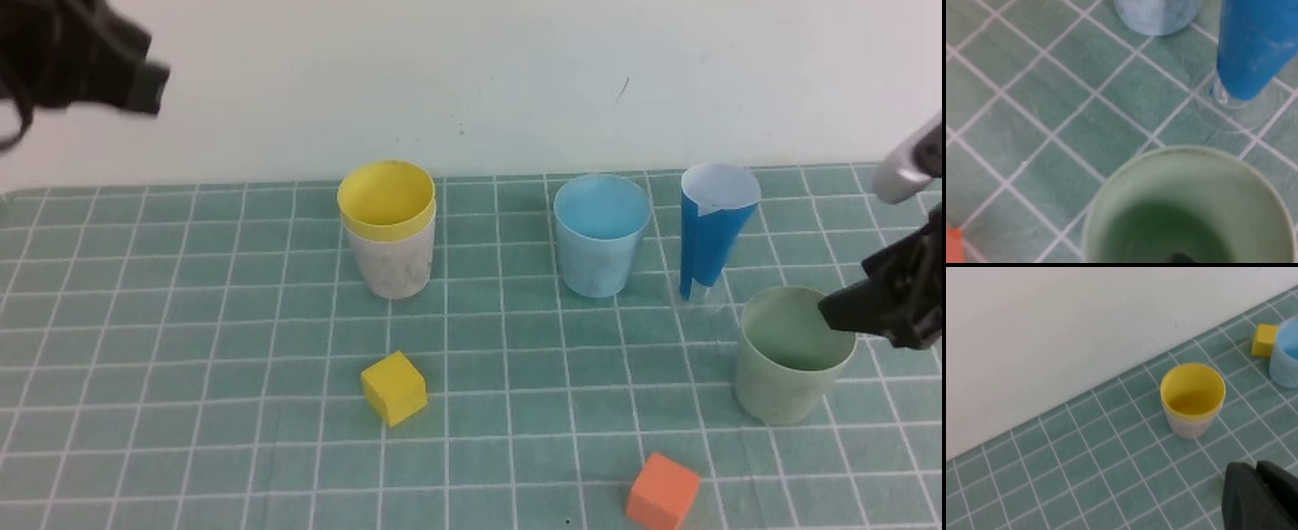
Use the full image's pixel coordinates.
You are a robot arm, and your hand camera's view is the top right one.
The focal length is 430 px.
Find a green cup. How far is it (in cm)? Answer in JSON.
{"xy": [1130, 223], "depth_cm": 22.5}
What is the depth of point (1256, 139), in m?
0.276
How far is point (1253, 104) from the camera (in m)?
0.284
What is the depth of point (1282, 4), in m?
0.167
